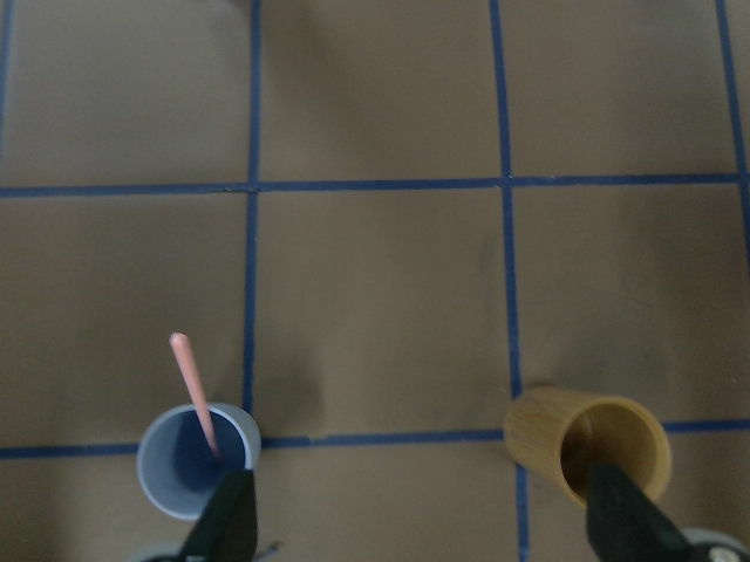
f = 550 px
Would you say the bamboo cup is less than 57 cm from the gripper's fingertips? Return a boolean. true
